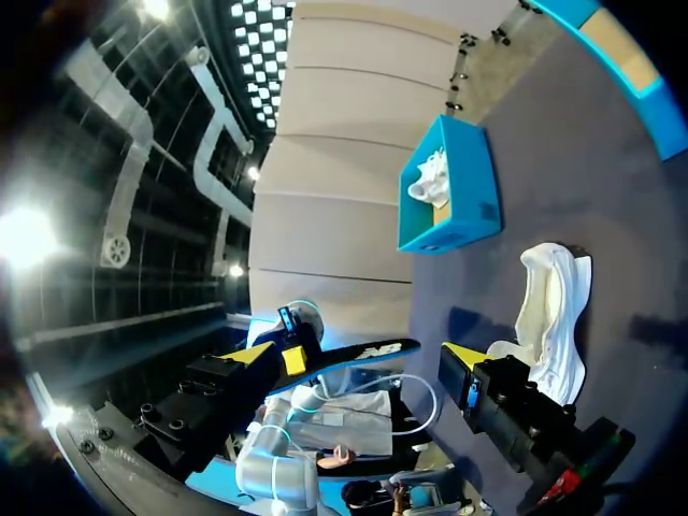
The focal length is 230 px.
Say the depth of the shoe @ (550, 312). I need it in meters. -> Approximately 0.26 m
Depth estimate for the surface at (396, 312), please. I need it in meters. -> Approximately 2.07 m
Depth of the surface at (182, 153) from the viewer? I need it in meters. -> Approximately 2.99 m
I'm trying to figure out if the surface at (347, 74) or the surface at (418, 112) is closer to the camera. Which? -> The surface at (347, 74)
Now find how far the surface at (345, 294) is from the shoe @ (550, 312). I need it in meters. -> Approximately 1.81 m
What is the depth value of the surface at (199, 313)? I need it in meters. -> Approximately 4.38 m
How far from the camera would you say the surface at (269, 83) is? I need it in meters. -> Approximately 3.47 m
